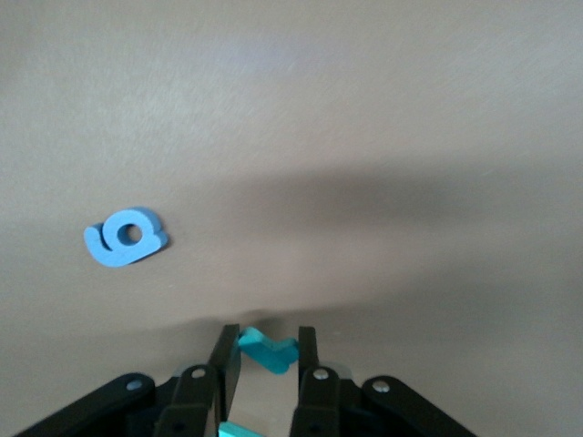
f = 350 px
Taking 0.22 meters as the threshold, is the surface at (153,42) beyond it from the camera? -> No.
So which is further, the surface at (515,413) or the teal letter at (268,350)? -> The surface at (515,413).
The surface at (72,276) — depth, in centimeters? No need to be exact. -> Roughly 17 centimeters.
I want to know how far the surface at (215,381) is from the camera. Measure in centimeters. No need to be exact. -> Roughly 11 centimeters.
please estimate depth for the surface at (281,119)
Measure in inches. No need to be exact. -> Roughly 6 inches.
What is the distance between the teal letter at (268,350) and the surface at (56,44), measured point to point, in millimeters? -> Roughly 164 millimeters.
